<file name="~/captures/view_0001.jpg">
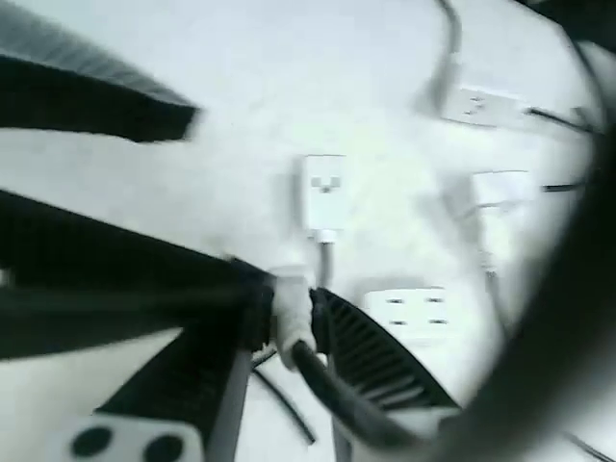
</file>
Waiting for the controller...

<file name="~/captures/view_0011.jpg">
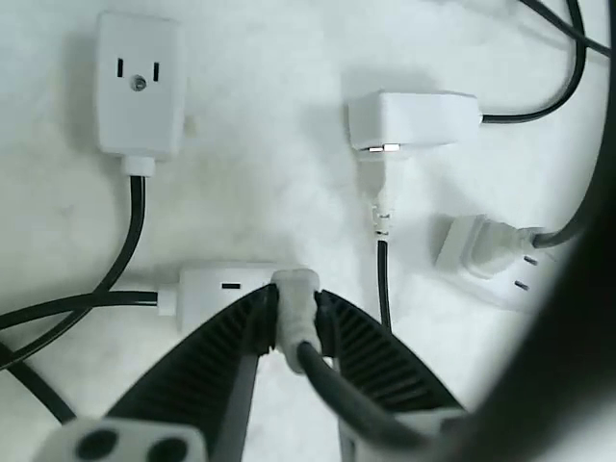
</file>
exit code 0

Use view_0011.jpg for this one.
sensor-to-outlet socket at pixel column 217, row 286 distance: 6.8 inches
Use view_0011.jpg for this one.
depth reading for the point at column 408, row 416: 3.0 inches
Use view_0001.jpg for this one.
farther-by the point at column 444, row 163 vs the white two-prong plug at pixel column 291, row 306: 7.2 inches
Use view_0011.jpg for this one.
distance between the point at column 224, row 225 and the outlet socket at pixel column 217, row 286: 1.0 inches
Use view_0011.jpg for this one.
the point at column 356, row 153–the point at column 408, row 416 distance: 5.4 inches
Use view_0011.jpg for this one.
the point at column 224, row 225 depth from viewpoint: 7.2 inches
